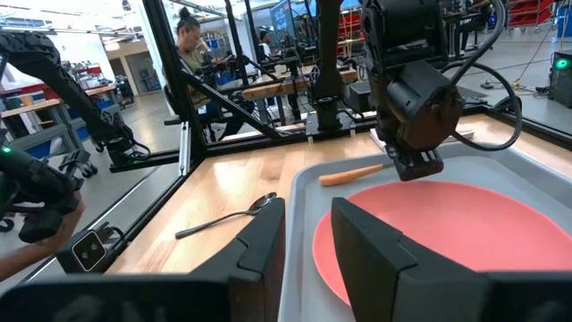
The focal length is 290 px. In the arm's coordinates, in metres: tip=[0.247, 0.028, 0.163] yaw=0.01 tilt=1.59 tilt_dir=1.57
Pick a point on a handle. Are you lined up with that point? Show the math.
Handle: pixel (354, 175)
Spot straight below the gripper: below the picture
Error right in the picture: about 0.082 m
Error up in the picture: about 0.376 m
Picture right, in the arm's axes = (cos(yaw), sin(yaw)) = (cos(0.01), sin(0.01)) = (1.000, 0.010)
Picture up, in the arm's axes = (-sin(yaw), cos(yaw)) = (-0.010, 1.000)
Move = error right * picture right + error up * picture up = 0.082 * (1.000, 0.010) + 0.376 * (-0.010, 1.000) = (0.078, 0.377) m
Goal = tip + move = (0.247, 0.028) + (0.078, 0.377) = (0.325, 0.405) m
Length of the move = sqrt(0.078^2 + 0.377^2) = 0.385 m
Lined up (within 0.02 m)? 0.385 >= 0.02, so no
